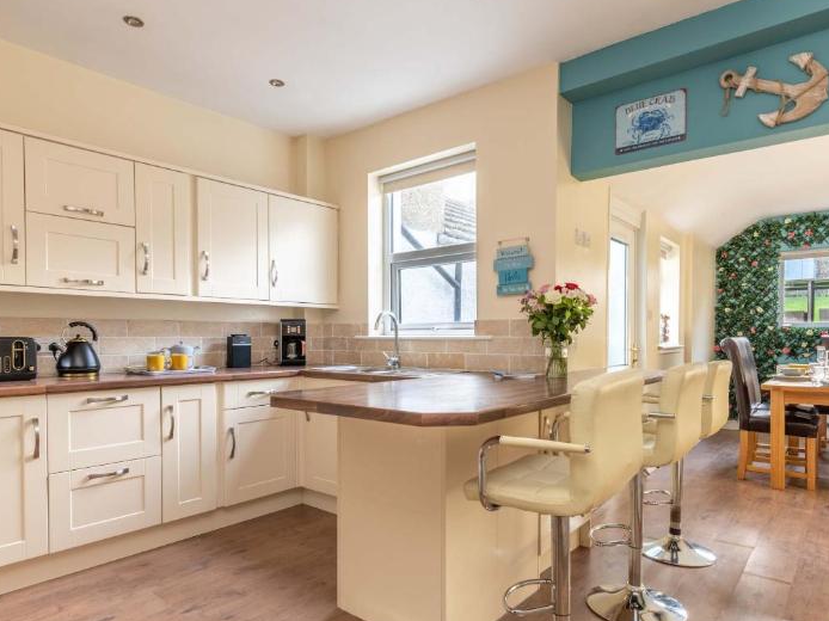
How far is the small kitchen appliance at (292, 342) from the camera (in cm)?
398.6
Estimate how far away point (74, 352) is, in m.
2.86
